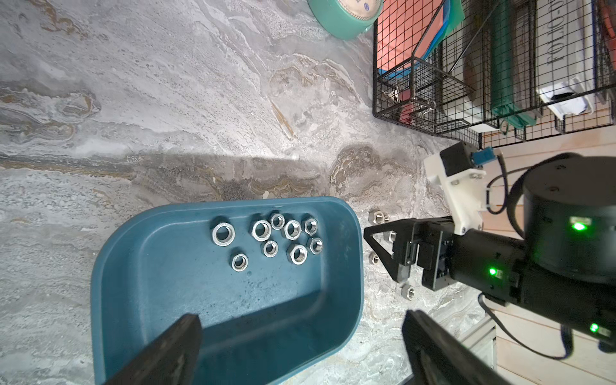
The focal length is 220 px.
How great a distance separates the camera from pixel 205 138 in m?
0.23

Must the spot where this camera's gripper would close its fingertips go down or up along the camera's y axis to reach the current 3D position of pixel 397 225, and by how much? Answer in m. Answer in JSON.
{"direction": "up", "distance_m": 0.021}

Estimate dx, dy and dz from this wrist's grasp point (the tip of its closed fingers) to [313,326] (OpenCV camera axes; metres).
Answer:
(0.014, 0.101, 0.175)

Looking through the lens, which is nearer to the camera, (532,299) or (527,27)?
(532,299)

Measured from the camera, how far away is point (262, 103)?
0.873 feet

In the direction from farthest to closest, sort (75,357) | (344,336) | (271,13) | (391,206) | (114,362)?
(391,206) > (271,13) > (344,336) > (75,357) > (114,362)

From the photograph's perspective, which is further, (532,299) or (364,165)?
(364,165)

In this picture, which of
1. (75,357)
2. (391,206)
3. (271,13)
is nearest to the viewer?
(75,357)

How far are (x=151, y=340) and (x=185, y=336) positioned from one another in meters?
0.17

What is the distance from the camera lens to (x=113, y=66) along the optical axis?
0.642 ft

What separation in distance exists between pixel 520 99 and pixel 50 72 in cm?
60.8

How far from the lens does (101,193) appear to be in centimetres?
19.1

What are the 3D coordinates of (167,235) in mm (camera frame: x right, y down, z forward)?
(-132, 36, 213)

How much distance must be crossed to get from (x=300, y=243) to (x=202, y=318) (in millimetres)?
134

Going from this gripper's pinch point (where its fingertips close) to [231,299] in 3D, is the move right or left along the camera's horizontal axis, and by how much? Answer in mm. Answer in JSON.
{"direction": "left", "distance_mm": 80}

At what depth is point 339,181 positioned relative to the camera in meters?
0.33

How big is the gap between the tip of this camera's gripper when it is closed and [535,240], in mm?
177

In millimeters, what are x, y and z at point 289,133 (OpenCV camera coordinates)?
(-17, -78, 284)

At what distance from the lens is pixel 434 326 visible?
0.250 feet

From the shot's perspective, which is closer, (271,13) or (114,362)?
(114,362)

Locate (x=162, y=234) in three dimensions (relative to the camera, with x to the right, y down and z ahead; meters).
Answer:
(-0.136, 0.034, 0.211)

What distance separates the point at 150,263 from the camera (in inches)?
8.09

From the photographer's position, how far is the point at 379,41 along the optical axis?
367 millimetres

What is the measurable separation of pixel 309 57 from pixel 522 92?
0.36 m

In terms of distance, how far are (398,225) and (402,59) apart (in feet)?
0.84

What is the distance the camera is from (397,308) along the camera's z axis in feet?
1.29

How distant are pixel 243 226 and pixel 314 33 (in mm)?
272
